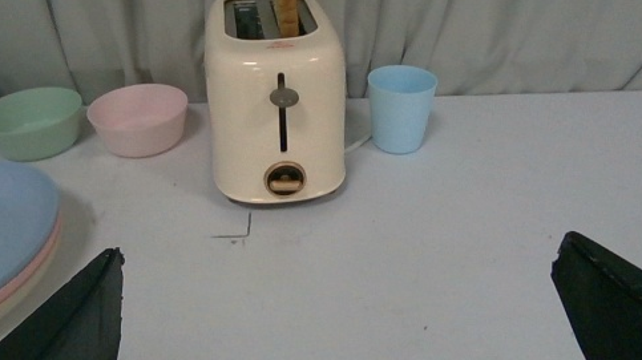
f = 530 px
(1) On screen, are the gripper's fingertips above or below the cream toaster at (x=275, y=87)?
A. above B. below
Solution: B. below
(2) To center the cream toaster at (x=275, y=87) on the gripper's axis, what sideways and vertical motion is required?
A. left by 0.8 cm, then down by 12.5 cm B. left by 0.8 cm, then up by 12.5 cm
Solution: A. left by 0.8 cm, then down by 12.5 cm
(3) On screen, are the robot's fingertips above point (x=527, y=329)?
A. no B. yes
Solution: B. yes
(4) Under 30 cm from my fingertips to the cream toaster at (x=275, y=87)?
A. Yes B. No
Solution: B. No
